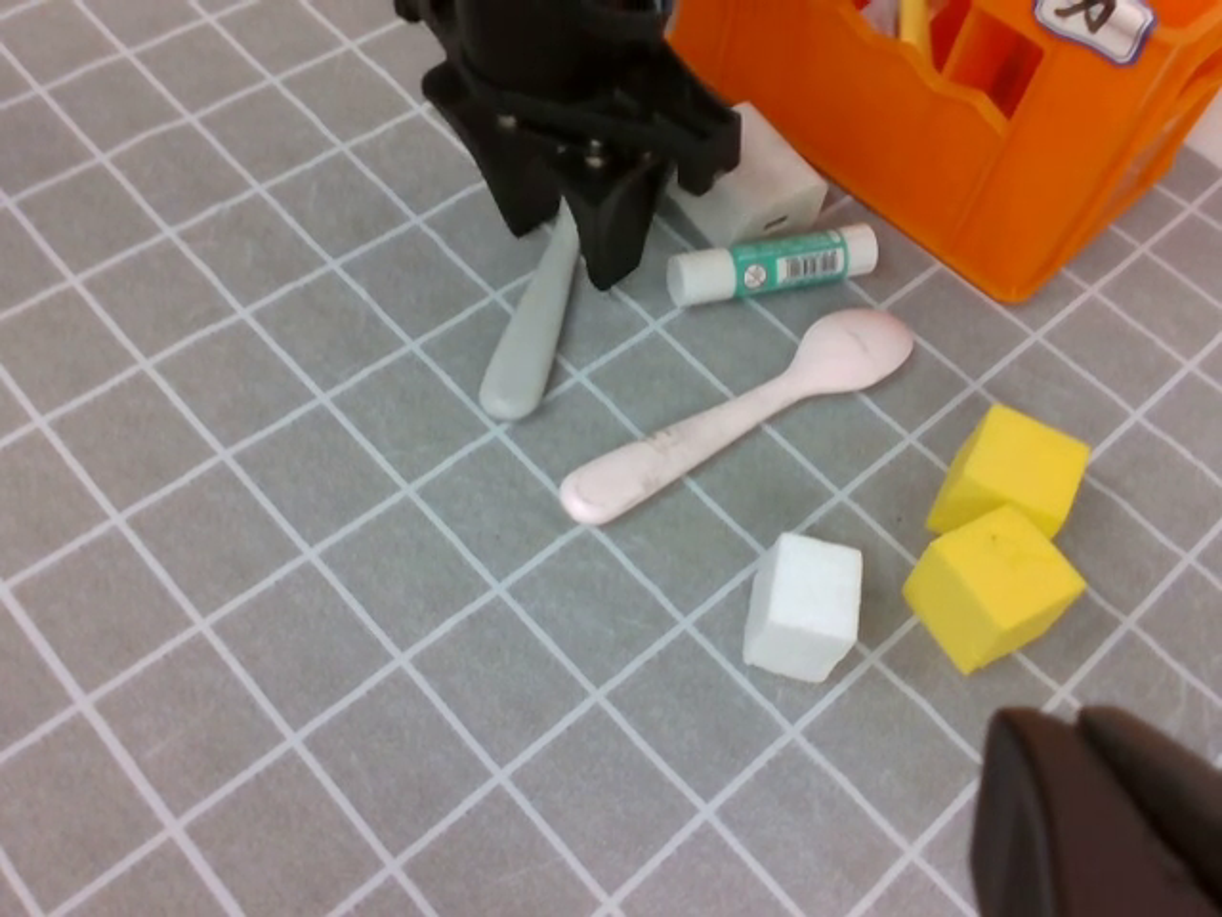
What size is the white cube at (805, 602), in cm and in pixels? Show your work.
True span ≈ 4.6 cm
Edges: (793, 677), (816, 539)
Apparent span = √((816 - 793)² + (677 - 539)²) = 140 px
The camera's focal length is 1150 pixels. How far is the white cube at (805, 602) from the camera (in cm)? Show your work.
Distance = focal length · true span / apparent span = 1150 · 4.6 / 140 = 37.8 cm
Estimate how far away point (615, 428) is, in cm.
42.4
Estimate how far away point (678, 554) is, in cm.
39.9
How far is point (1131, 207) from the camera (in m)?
0.521
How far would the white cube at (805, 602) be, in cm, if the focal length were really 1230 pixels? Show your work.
Distance = focal length · true span / apparent span = 1230 · 4.6 / 140 = 40.4 cm
